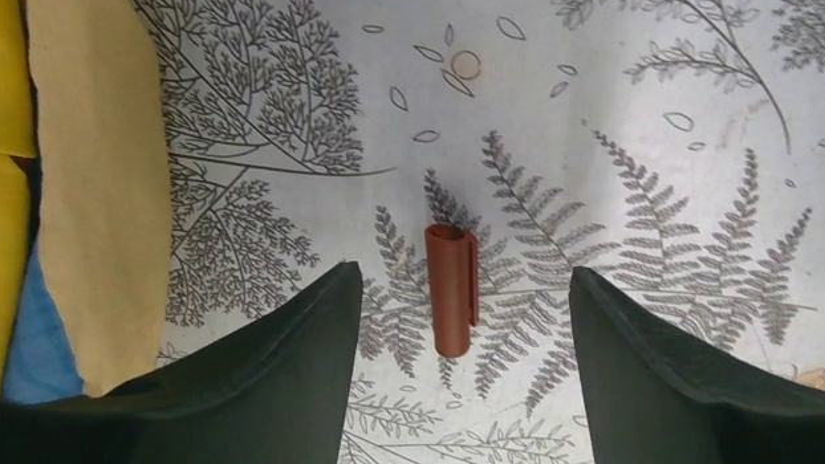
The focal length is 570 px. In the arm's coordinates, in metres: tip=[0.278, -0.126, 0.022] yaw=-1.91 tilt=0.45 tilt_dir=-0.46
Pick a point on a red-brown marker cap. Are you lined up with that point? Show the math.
Red-brown marker cap: pixel (451, 244)
Spot straight below the gripper: (466, 261)
Gap right in the image: about -0.004 m
Gap up in the image: about 0.006 m
Image right, in the arm's axes = (cos(yaw), sin(yaw)) = (cos(-1.91), sin(-1.91)) = (-0.333, -0.943)
Image up, in the arm's axes = (-sin(yaw), cos(yaw)) = (0.943, -0.333)
Move = gap right * image right + gap up * image up = -0.004 * (-0.333, -0.943) + 0.006 * (0.943, -0.333) = (0.007, 0.002) m
New position = tip + move = (0.278, -0.126) + (0.007, 0.002) = (0.285, -0.124) m
Length of the move = sqrt(0.007^2 + 0.002^2) = 0.007 m
Lined up (within 0.02 m)? 0.007 < 0.02, so yes
